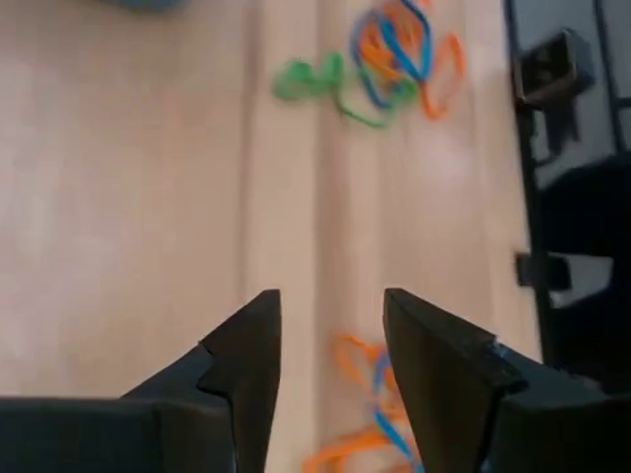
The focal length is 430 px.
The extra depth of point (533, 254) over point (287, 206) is 8.2 cm.
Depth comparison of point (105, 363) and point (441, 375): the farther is point (105, 363).
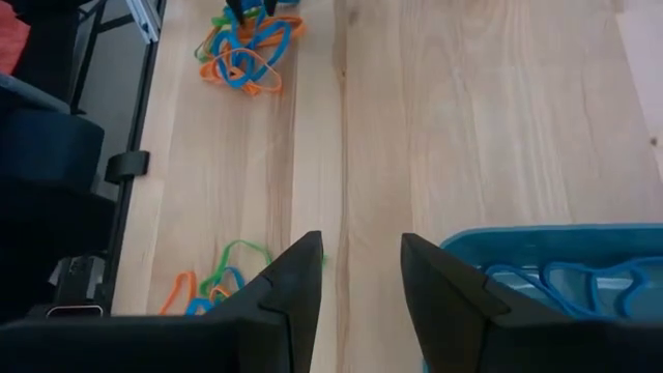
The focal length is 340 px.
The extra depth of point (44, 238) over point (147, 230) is 43.5 cm.
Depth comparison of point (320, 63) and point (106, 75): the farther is point (106, 75).
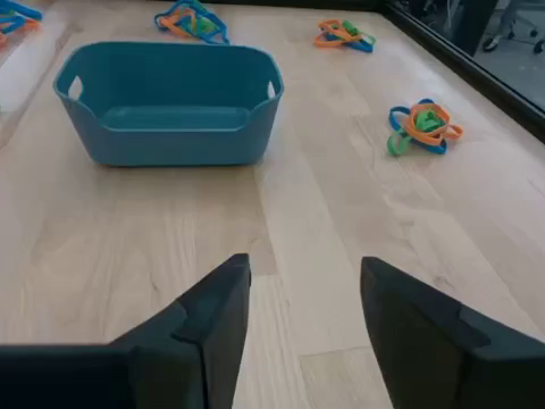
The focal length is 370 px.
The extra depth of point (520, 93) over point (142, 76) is 9.4 cm.
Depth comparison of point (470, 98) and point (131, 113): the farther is point (470, 98).
